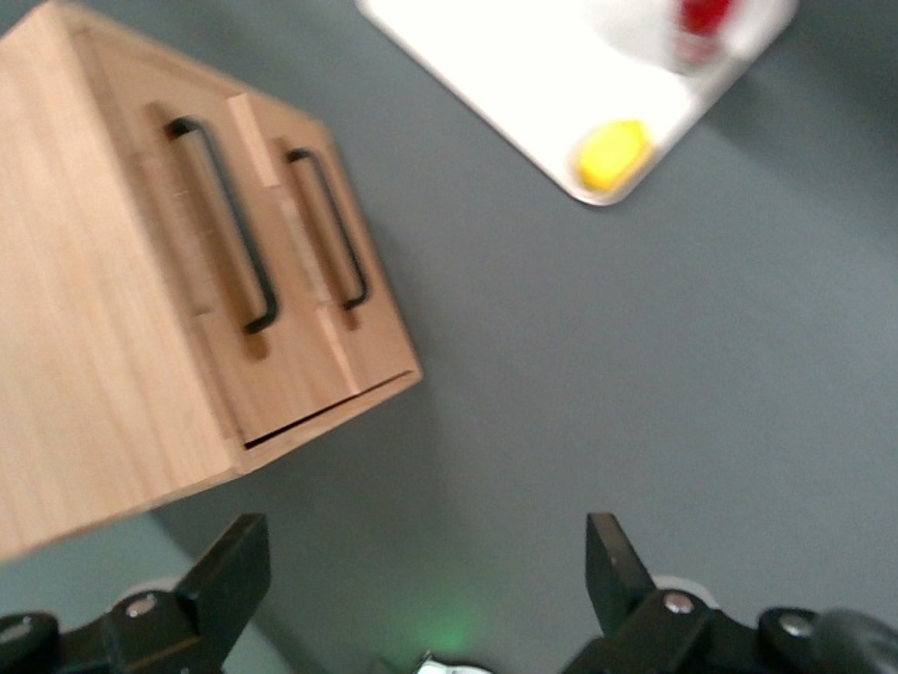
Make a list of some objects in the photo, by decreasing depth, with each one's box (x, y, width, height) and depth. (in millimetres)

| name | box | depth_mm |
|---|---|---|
| white tray | [356, 0, 441, 205] | 582 |
| yellow block | [577, 119, 75, 73] | 537 |
| wooden cabinet | [0, 3, 421, 554] | 372 |

